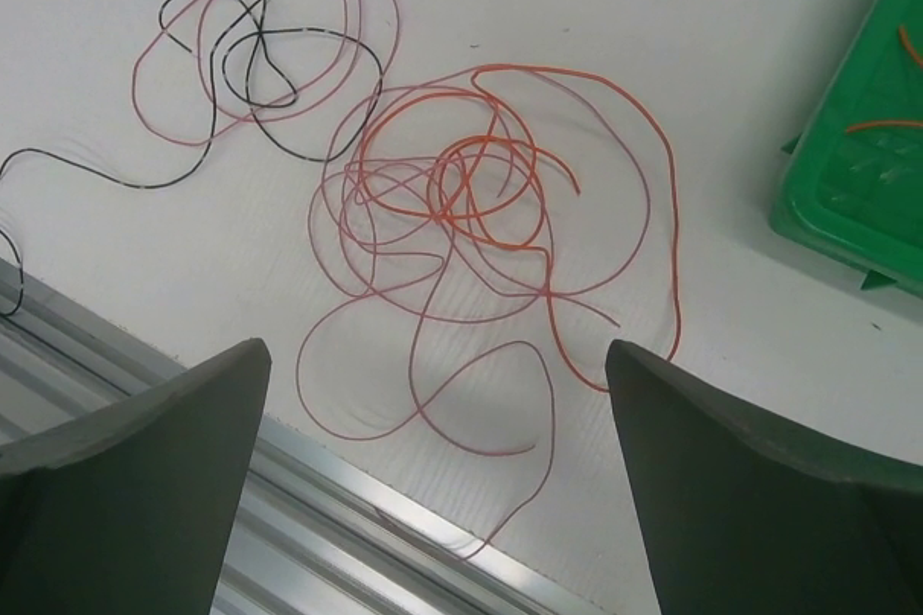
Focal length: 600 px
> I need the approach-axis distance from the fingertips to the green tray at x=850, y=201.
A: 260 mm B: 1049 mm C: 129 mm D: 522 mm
C
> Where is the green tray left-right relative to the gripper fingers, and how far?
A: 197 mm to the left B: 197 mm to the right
B
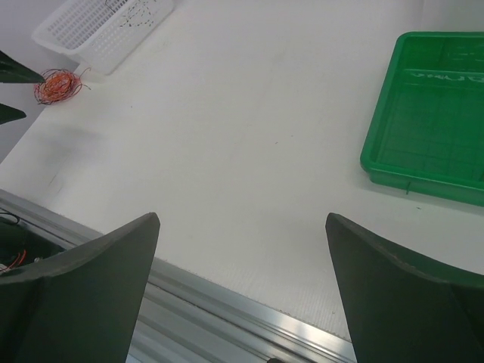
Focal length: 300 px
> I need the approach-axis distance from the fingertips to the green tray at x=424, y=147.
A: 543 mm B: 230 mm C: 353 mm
B
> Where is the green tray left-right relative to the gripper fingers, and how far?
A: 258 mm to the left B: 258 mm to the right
B
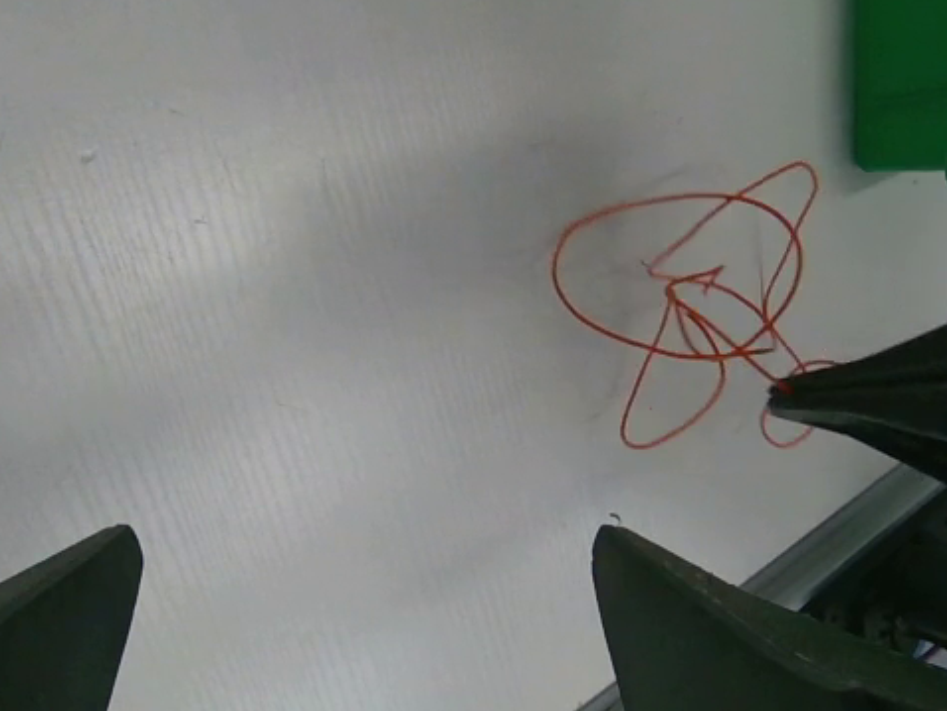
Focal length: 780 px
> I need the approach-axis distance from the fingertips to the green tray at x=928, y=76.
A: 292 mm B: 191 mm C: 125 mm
A
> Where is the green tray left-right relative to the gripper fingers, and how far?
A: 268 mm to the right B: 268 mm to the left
A
